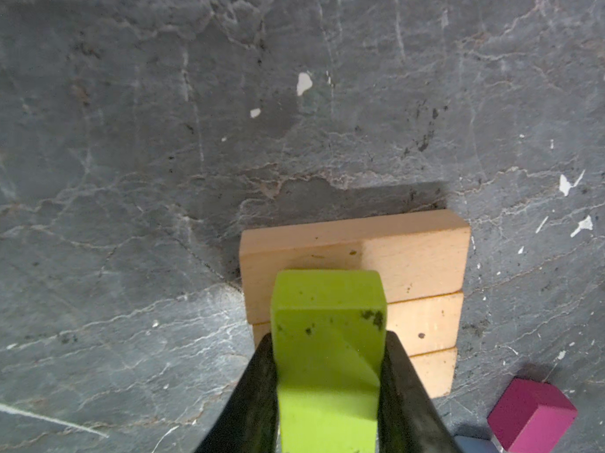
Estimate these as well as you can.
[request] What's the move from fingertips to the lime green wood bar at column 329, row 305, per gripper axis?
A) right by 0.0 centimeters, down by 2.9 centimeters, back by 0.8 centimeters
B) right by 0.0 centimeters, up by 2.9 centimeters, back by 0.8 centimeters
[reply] B
